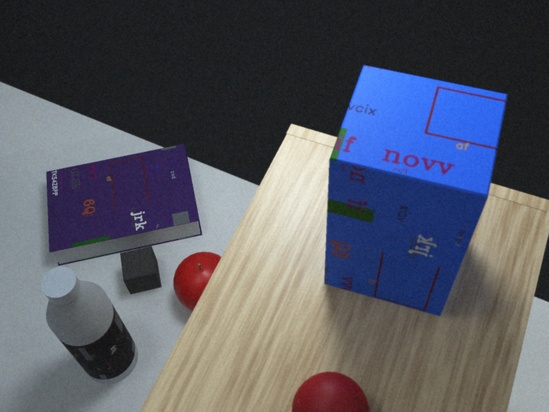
How far are the bottle at pixel 88,326 and point 145,233 from each other? Roughly is fine.
Roughly 19 cm.

How far are the box at pixel 408,185 and the cube at pixel 140,270 from each other? Roughly is fine.
Roughly 49 cm.

How far are point 136,224 and the book at pixel 121,204 from each other? Roughly is fine.
Roughly 3 cm.

How far are point 179,91 and point 539,191 from each other? Roughly is fine.
Roughly 103 cm.

How far are point 189,95 and point 106,218 from each other? Roughly is fine.
Roughly 120 cm.

how far away is the book at pixel 121,204 from the camera in this shot
Roughly is fine.
Roughly 78 cm.

